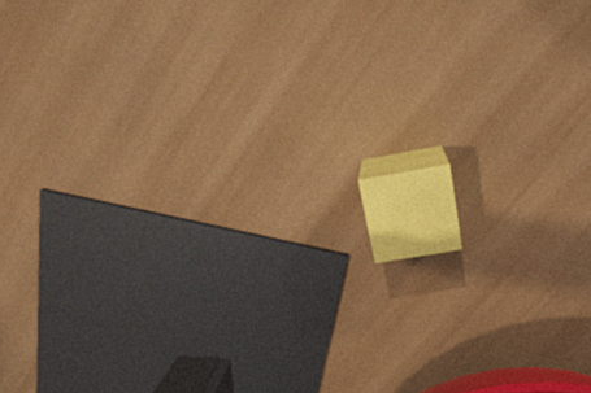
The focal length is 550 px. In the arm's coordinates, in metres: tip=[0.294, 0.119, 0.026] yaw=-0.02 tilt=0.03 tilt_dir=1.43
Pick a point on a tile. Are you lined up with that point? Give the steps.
Tile: pixel (169, 306)
Where the gripper would land: (418, 243)
Offset right in the picture ≈ -0.086 m
Offset up in the picture ≈ -0.036 m
Picture right, in the arm's axes = (cos(yaw), sin(yaw)) = (cos(-0.02), sin(-0.02)) = (1.000, -0.020)
Picture up, in the arm's axes = (-sin(yaw), cos(yaw)) = (0.020, 1.000)
Move = offset right × picture right + offset up × picture up = -0.086 × (1.000, -0.020) + (-0.036) × (0.020, 1.000) = (-0.087, -0.034) m
Target = tip + move = (0.294, 0.119) + (-0.087, -0.034) = (0.207, 0.085) m
Length of the move = √((-0.087)² + (-0.034)²) = 0.093 m
Lined up (within 0.02 m)? 0.093 ≥ 0.02, so no
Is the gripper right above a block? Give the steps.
Block: pixel (409, 204)
Where the gripper would land: (418, 243)
Offset right in the picture ≈ -0.003 m
Offset up in the picture ≈ 0.012 m
Picture right, in the arm's axes = (cos(yaw), sin(yaw)) = (cos(-0.02), sin(-0.02)) = (1.000, -0.020)
Picture up, in the arm's axes = (-sin(yaw), cos(yaw)) = (0.020, 1.000)
Move = offset right × picture right + offset up × picture up = -0.003 × (1.000, -0.020) + 0.012 × (0.020, 1.000) = (-0.003, 0.012) m
Target = tip + move = (0.294, 0.119) + (-0.003, 0.012) = (0.291, 0.131) m
Length of the move = √((-0.003)² + 0.012²) = 0.012 m
Lined up (within 0.02 m)? 0.012 < 0.02, so yes
